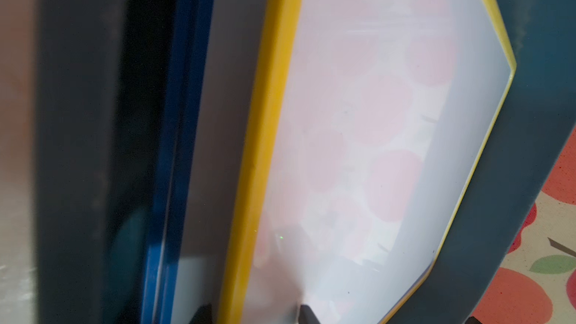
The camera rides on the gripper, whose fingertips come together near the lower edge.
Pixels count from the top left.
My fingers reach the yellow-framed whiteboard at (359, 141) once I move 36 mm right, 58 mm up and 21 mm forward.
